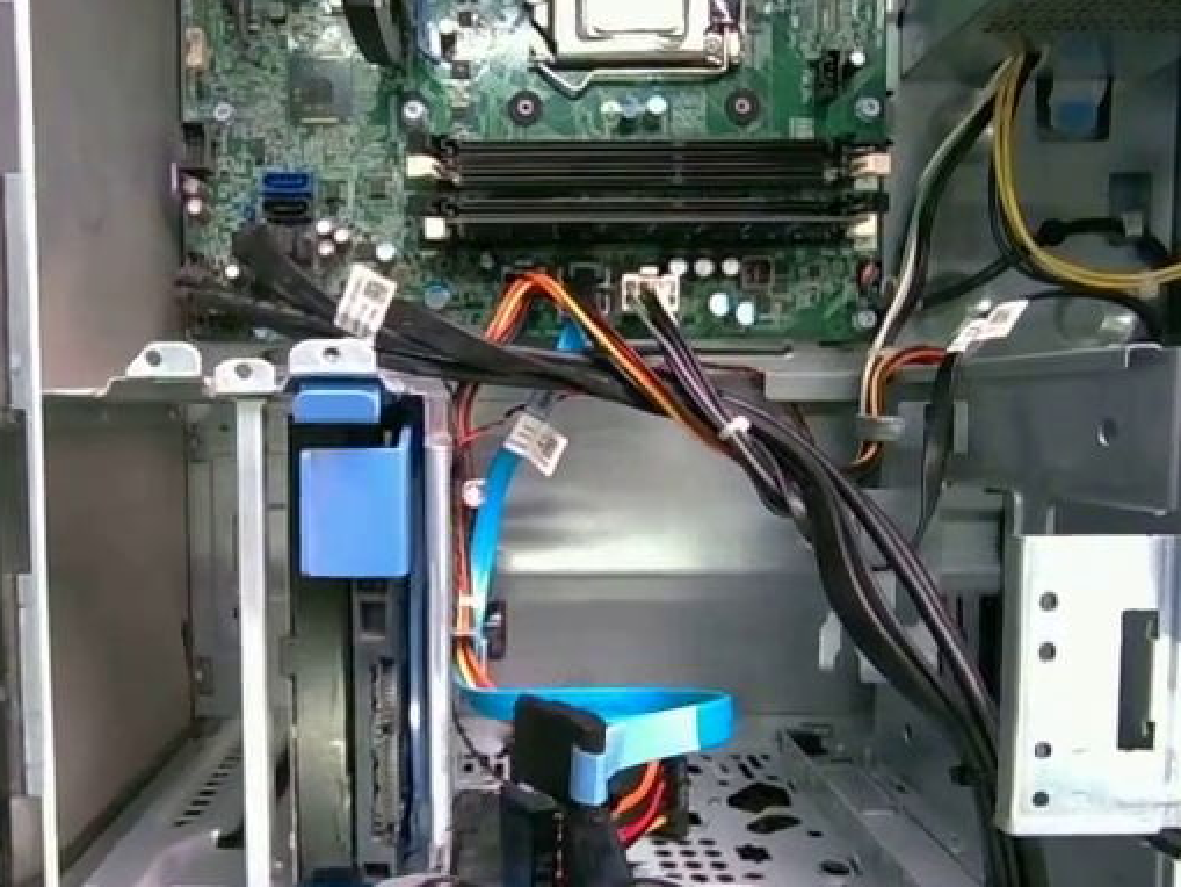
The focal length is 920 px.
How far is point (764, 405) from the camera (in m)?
0.33
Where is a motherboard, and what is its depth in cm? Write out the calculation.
Pixel: (620, 98)
Edges: (184, 121), (885, 121)
Span in the image = 885 − 184 = 701 px
Real span ≈ 24.0 cm
Distance from the camera = focal length × real span / span in the image = 920 × 24.0 / 701 = 31.5 cm
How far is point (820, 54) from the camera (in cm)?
31.3
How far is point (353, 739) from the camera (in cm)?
19.5
